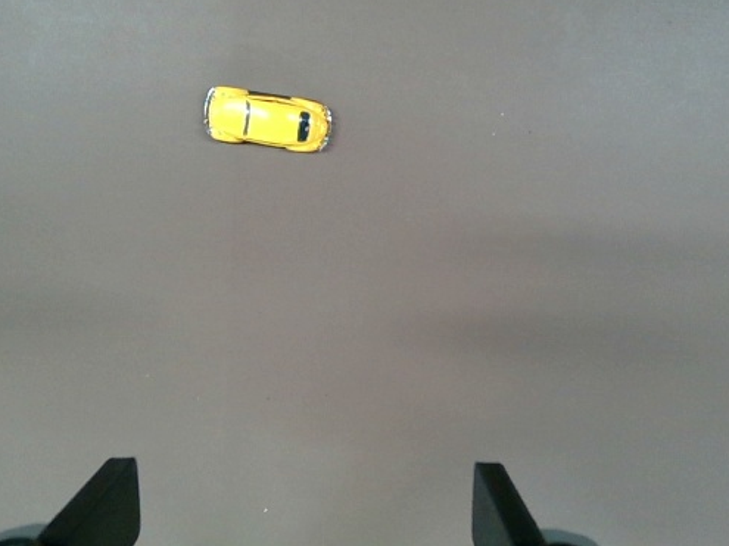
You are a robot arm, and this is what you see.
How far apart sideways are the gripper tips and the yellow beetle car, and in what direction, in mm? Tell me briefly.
Close to 36 mm to the left.
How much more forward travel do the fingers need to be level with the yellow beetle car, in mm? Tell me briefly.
349 mm in the pointing direction.
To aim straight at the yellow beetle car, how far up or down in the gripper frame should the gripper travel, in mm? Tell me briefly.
About 144 mm up.
